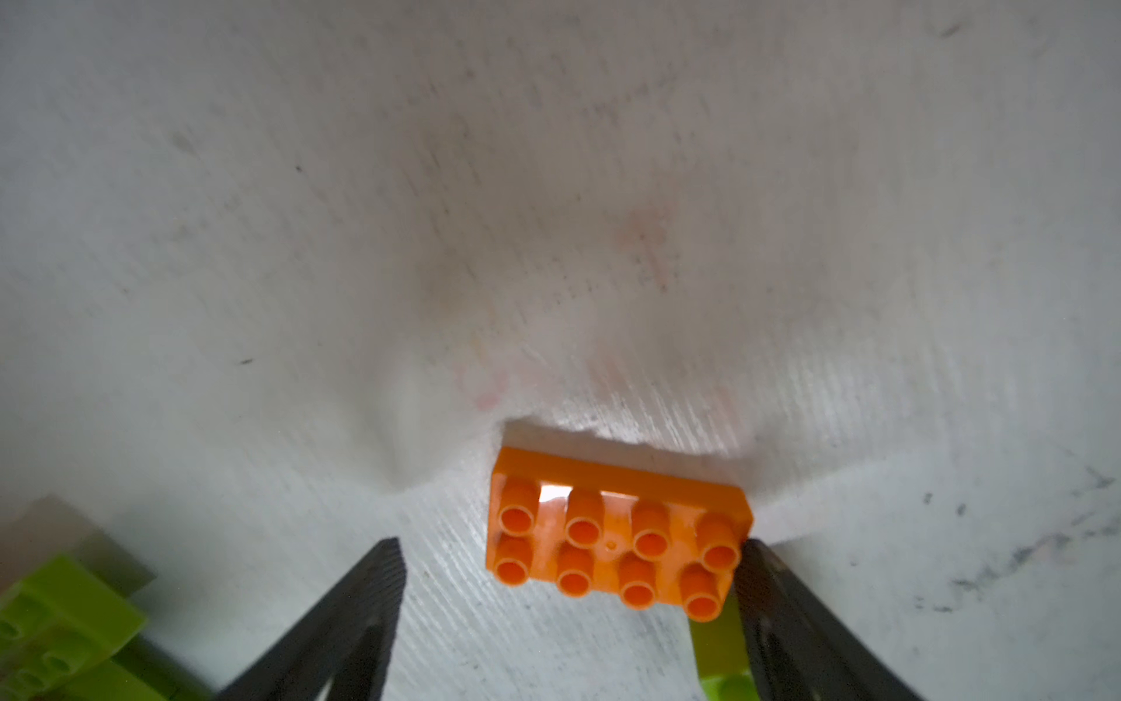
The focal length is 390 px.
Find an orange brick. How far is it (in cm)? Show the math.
Location: (644, 536)
Endpoints: (489, 514), (739, 558)
Size in pixels = sqrt((739 - 489)^2 + (558 - 514)^2) = 254 px
True size ≈ 6.1 cm
Depth = focal length * true size / size in pixels = 390 * 6.1 / 254 = 9.4 cm
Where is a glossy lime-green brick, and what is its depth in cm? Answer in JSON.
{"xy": [718, 636], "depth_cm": 10.9}
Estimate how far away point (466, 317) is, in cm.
9.8
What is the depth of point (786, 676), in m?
0.081
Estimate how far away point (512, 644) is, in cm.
13.4
